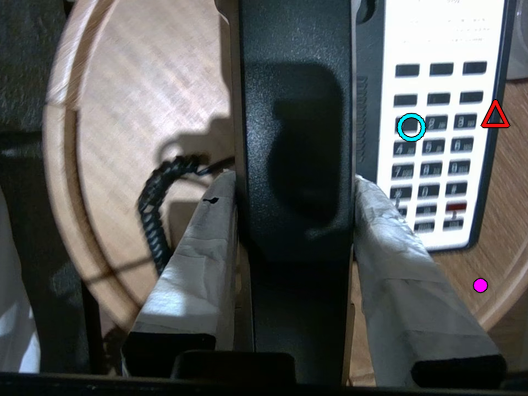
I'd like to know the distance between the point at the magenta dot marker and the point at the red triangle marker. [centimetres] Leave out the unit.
14.9
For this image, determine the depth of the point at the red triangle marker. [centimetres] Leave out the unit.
23.0
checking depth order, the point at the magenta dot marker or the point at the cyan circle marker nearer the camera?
point at the cyan circle marker
